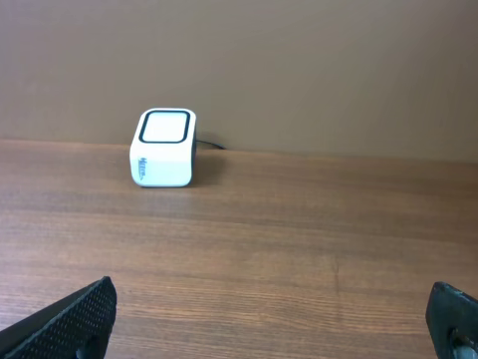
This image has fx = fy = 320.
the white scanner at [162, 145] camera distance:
18.9 in
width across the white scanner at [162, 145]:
3.7 in
